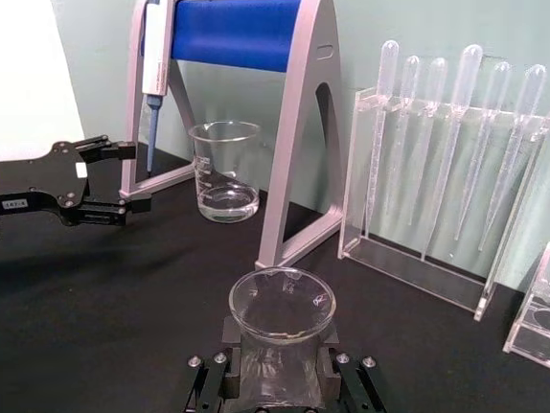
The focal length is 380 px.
How far does the camera sit from the spot at (x=225, y=284), in inches? Answer in a sentence. The spot at (x=225, y=284) is at a depth of 15.5 inches.
How far does the camera sit from the spot at (x=332, y=194), in inches? Answer in a sentence. The spot at (x=332, y=194) is at a depth of 19.2 inches.
How far does the camera sit from the spot at (x=299, y=219), in inches? Answer in a sentence. The spot at (x=299, y=219) is at a depth of 20.4 inches.
How far does the camera sit from the spot at (x=329, y=135), in inches? Answer in a sentence. The spot at (x=329, y=135) is at a depth of 16.9 inches.
How far does the camera sit from the spot at (x=9, y=128), in inches? Answer in a sentence. The spot at (x=9, y=128) is at a depth of 34.9 inches.
